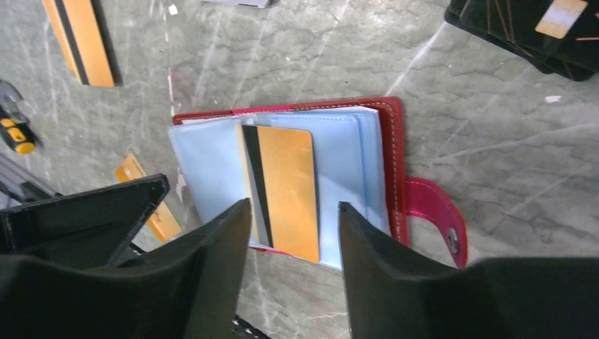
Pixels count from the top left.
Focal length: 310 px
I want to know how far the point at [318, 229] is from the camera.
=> 18.2 centimetres
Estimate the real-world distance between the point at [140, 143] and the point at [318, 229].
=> 18.0 centimetres
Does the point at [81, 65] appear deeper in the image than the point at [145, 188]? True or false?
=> true
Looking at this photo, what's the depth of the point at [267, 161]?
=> 18.1 centimetres
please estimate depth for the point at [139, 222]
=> 19.6 centimetres
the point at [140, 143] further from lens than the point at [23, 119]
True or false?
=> false
